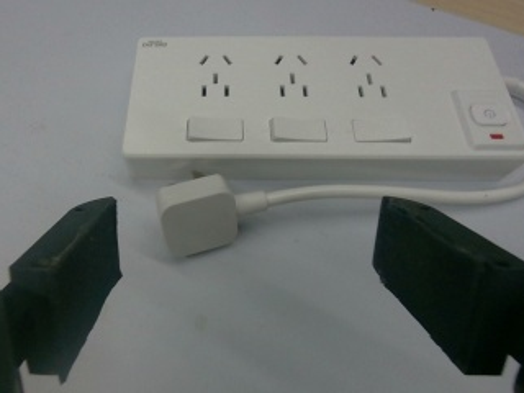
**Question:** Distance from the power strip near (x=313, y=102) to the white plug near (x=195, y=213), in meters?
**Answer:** 0.093 meters

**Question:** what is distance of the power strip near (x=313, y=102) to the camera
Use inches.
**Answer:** 7.7 inches

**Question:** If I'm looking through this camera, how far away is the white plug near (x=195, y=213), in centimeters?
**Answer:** 16.4 centimeters

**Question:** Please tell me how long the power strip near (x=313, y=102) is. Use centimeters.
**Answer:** 20.9 centimeters

